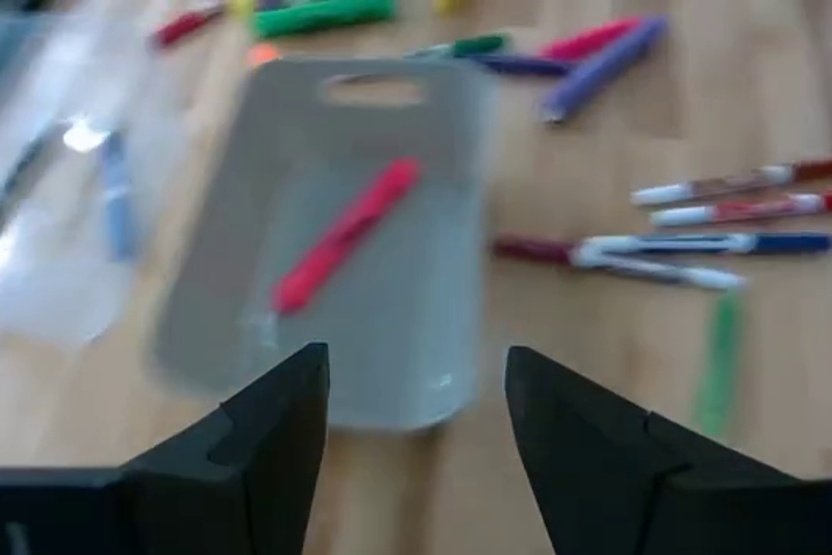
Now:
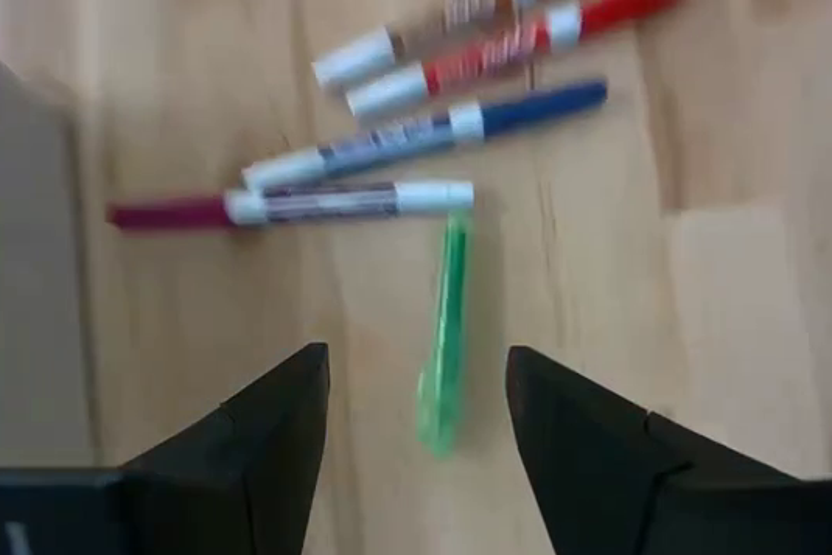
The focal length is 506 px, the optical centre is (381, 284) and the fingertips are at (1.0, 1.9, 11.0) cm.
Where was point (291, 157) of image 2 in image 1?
[619, 236]
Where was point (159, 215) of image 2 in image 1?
[526, 248]
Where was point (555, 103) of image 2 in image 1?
[797, 243]
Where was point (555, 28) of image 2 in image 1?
[802, 201]
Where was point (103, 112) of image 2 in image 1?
[493, 182]
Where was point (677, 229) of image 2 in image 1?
out of view
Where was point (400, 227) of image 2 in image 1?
[686, 292]
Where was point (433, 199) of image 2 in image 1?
[714, 280]
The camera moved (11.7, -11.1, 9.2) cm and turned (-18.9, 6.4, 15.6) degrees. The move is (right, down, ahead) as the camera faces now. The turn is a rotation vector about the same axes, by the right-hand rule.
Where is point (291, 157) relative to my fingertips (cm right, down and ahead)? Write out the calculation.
Match in image 1: (619, 236)
Lens distortion: small
Corrected for the turn = (619, 236) rotated by (18.9, -6.4, -15.6) degrees = (529, 2)
Parallax in x = 529 - 291 = 238 px
Pixels from centre = 529 - 381 = 148 px
Depth = (focal length × move right - pixels from centre × move ahead) / parallax = (506 × 11.7 - 148 × 9.2) / 238 = (5920.2 - 1361.6) / 238 = 4558.6 / 238 = 19.2 cm
Right of the camera = (x - centre x) × depth / focal length = (291 - 381) × 19.2 / 506 = -3.4 cm
Down from the camera = (y - centre y) × depth / focal length = (157 - 284) × 19.2 / 506 = -4.8 cm
From the fingertips = (right, down, depth) - fingertips = (-3.4, -4.8, 19.2) - (1.0, 1.9, 11.0) = (-4.4, -6.7, 8.2) cm
Would closing now pinch that exact spot? no
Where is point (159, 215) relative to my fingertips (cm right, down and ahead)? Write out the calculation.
Match in image 1: (526, 248)
Lens distortion: small
Corrected for the turn = (526, 248) rotated by (18.9, -6.4, -15.6) degrees = (438, 41)
Parallax in x = 438 - 159 = 279 px
Pixels from centre = 438 - 381 = 57 px
Depth = (focal length × move right - pixels from centre × move ahead) / parallax = (506 × 11.7 - 57 × 9.2) / 279 = (5920.2 - 524.4) / 279 = 5395.8 / 279 = 19.3 cm
Right of the camera = (x - centre x) × depth / focal length = (159 - 381) × 19.3 / 506 = -8.5 cm
Down from the camera = (y - centre y) × depth / focal length = (215 - 284) × 19.3 / 506 = -2.6 cm
From the fingertips = (right, down, depth) - fingertips = (-8.5, -2.6, 19.3) - (1.0, 1.9, 11.0) = (-9.5, -4.5, 8.3) cm
Would closing now pinch that exact spot? no
